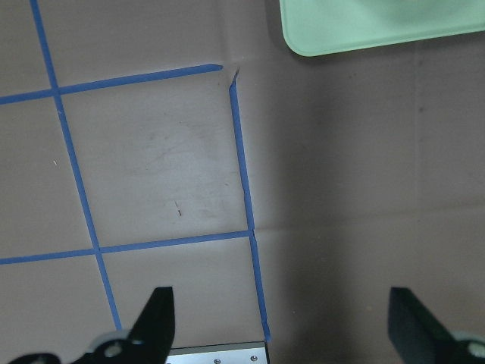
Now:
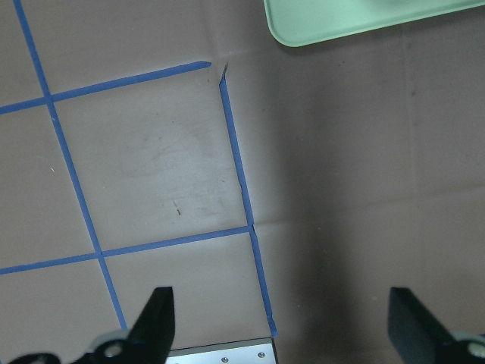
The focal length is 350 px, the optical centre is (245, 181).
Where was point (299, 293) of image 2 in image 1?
[295, 299]
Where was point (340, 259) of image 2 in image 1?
[338, 269]
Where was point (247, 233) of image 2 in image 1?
[247, 238]
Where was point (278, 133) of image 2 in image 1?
[285, 140]
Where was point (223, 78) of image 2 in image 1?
[233, 82]
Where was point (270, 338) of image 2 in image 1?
[263, 342]
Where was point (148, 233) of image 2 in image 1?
[148, 232]
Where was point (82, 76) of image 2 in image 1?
[92, 71]
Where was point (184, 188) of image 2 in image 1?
[187, 189]
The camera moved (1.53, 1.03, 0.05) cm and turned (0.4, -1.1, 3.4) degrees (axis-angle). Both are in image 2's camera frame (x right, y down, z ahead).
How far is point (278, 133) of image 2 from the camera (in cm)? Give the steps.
Match in image 1: (285, 140)
Lens distortion: small
With the camera's turn undone = (285, 140) rotated by (-0.4, 1.1, -3.4) degrees = (289, 140)
Disparity in x = 289 − 278 = 11 px
Pixels from centre = 289 − 245 = 44 px
Depth = (focal length × move right − pixels from centre × move ahead) ÷ disparity = (350 × 1.53 − 44 × 0.05) ÷ 11 = (535.5 − 2.2) ÷ 11 = 533.3 ÷ 11 = 48.5 cm
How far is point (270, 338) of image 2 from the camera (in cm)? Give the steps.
Match in image 1: (263, 342)
Lens distortion: small
With the camera's turn undone = (263, 342) rotated by (-0.4, 1.1, -3.4) degrees = (279, 344)
Disparity in x = 279 − 270 = 9 px, too small to triangulate
Depth by eye ≈ 57.1 cm
